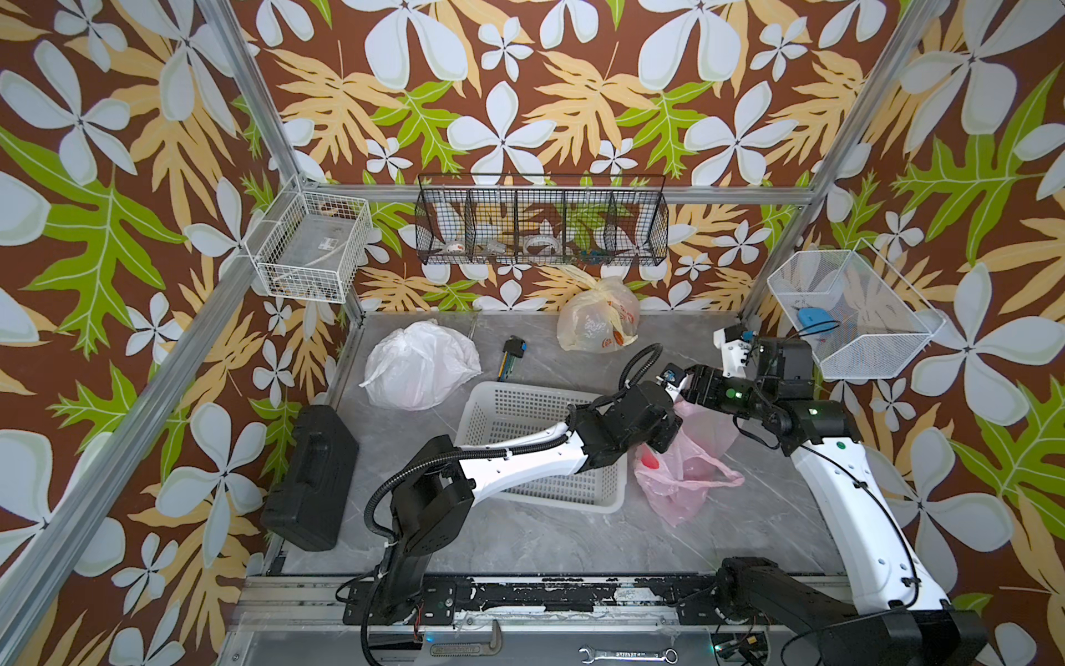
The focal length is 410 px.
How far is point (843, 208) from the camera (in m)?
0.872
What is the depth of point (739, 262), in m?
1.130
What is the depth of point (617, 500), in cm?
77.4
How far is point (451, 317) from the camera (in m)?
1.224
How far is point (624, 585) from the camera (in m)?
0.786
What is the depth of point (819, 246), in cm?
96.2
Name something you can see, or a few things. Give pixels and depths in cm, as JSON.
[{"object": "black base rail", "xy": [695, 598], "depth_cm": 74.7}, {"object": "yellow orange-print plastic bag", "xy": [602, 318], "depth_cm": 106.8}, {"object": "small black connector with wires", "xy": [513, 349], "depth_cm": 112.4}, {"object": "white plastic bag", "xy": [440, 362], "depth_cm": 96.6}, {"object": "aluminium frame post", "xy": [790, 245], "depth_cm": 104.8}]
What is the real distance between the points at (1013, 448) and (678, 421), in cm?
43.1
